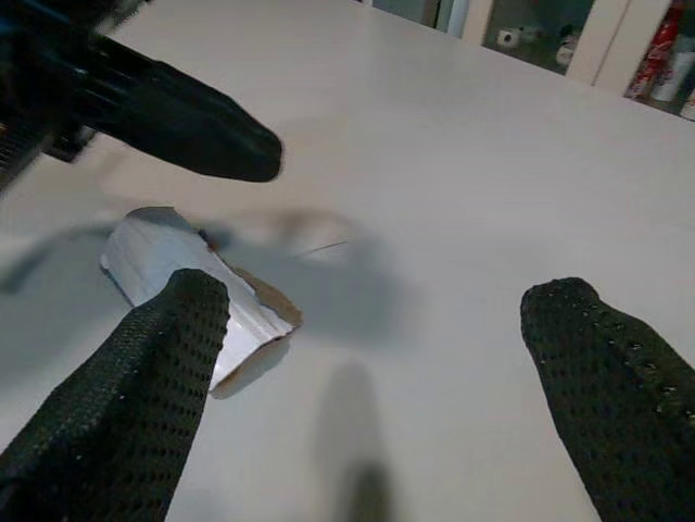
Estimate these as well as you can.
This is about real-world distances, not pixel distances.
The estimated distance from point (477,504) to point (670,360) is 90 mm.
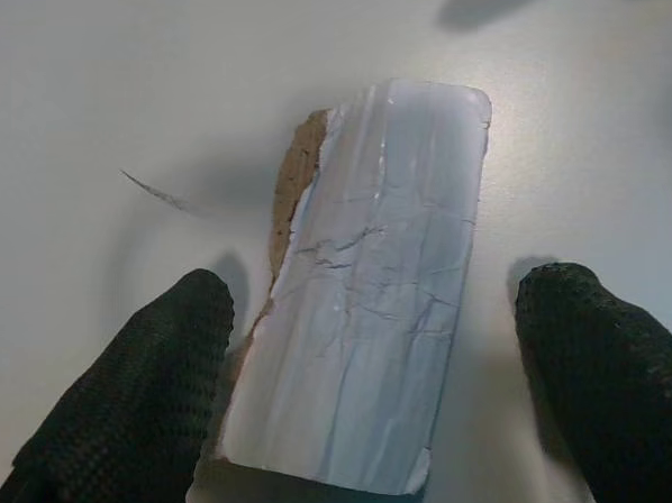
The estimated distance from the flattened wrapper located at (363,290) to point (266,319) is 26 mm.
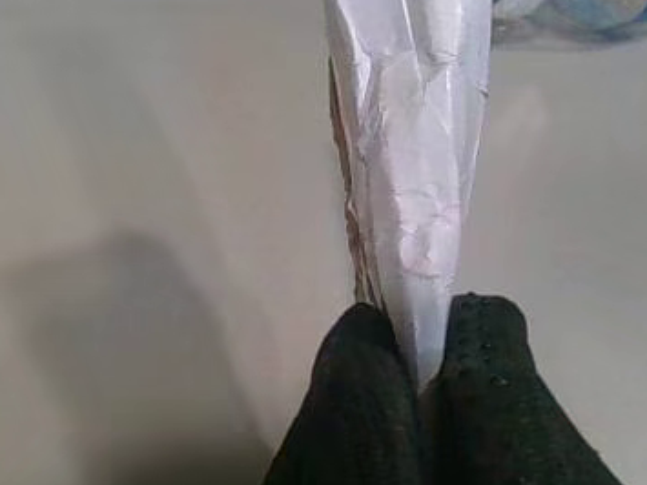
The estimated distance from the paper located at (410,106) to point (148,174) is 99 mm.
